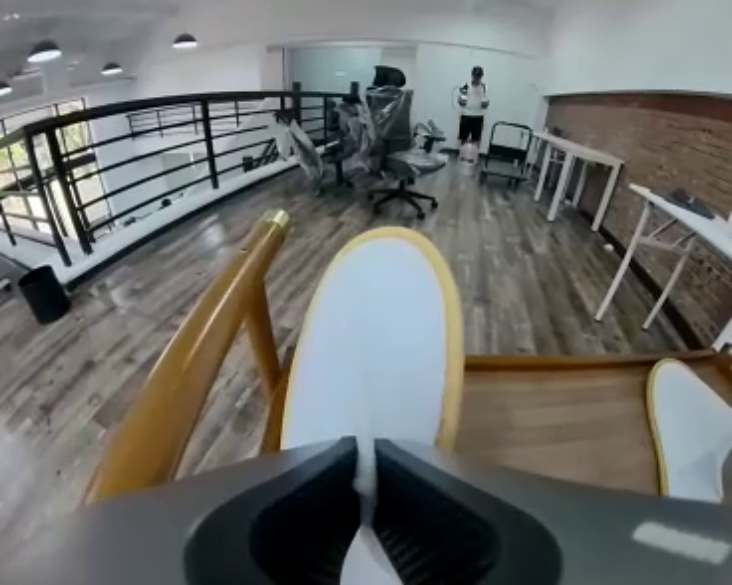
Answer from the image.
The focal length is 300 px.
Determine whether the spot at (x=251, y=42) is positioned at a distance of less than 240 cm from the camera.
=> No
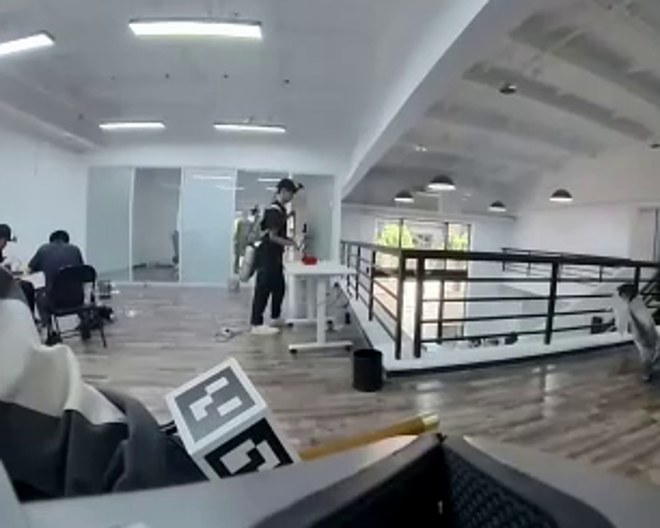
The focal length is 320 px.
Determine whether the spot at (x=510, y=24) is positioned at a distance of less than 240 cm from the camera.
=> Yes
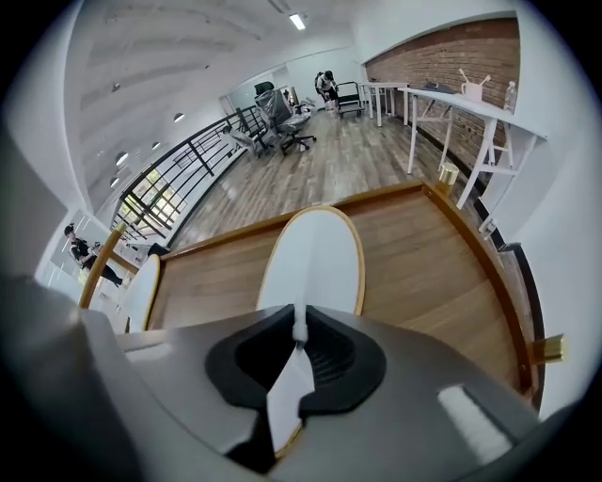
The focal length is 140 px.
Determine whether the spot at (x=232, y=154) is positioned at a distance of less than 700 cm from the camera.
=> Yes
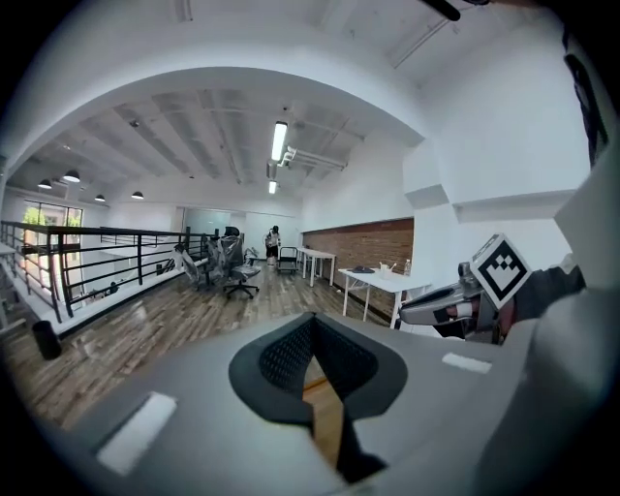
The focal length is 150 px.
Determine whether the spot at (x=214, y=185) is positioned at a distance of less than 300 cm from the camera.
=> No
